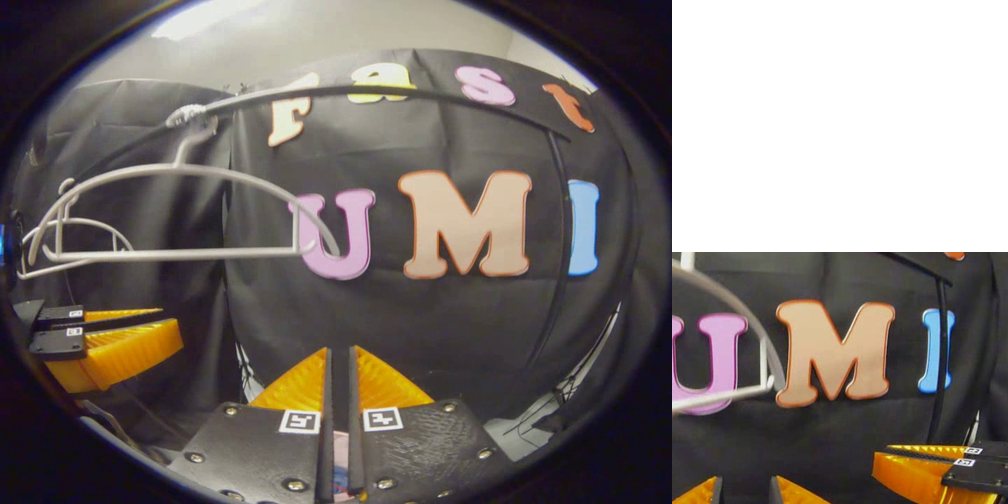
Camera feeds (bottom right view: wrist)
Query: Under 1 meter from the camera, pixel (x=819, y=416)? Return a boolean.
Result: True
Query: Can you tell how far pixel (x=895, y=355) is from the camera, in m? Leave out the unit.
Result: 0.788
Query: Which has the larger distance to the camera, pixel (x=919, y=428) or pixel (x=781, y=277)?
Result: pixel (x=919, y=428)
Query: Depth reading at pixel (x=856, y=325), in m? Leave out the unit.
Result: 0.706
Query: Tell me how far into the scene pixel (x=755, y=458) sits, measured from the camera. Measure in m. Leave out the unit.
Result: 0.640
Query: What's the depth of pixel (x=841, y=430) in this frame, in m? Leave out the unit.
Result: 0.731
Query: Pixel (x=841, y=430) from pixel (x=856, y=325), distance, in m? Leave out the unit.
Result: 0.330
